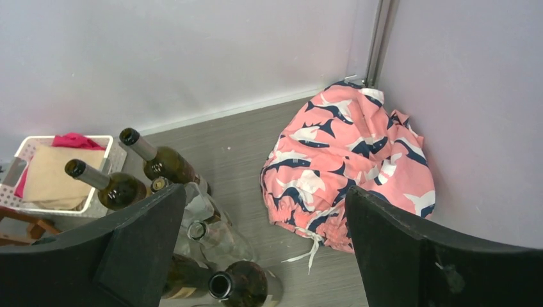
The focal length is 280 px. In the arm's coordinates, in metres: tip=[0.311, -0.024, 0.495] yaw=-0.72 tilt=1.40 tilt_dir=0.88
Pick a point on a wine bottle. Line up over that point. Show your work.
Wine bottle: at (121, 190)
Where the gripper would land: (307, 282)
Offset right in the image ≈ -0.320 m
Offset up in the image ≈ 0.141 m
Image right, in the arm's axes = (cos(yaw), sin(yaw)) = (cos(-0.72), sin(-0.72)) = (0.752, -0.659)
Image up, in the arm's axes = (-sin(yaw), cos(yaw)) = (0.659, 0.752)
Move = offset right × image right + offset up × image up = -0.320 × (0.752, -0.659) + 0.141 × (0.659, 0.752) = (-0.148, 0.317) m
Goal = tip + move = (0.311, -0.024) + (-0.148, 0.317) = (0.163, 0.293) m
Length of the move = √((-0.148)² + 0.317²) = 0.350 m
Lined up to begin with (within 0.02 m)? 0.350 ≥ 0.02, so no
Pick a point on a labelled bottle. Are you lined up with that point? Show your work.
Labelled bottle: at (164, 163)
Where the gripper would land: (307, 282)
Offset right in the image ≈ -0.238 m
Offset up in the image ≈ 0.186 m
Image right, in the arm's axes = (cos(yaw), sin(yaw)) = (cos(-0.72), sin(-0.72)) = (0.752, -0.659)
Image up, in the arm's axes = (-sin(yaw), cos(yaw)) = (0.659, 0.752)
Move = offset right × image right + offset up × image up = -0.238 × (0.752, -0.659) + 0.186 × (0.659, 0.752) = (-0.056, 0.297) m
Goal = tip + move = (0.311, -0.024) + (-0.056, 0.297) = (0.255, 0.273) m
Length of the move = √((-0.056)² + 0.297²) = 0.302 m
Lined up (within 0.02 m)? 0.302 ≥ 0.02, so no
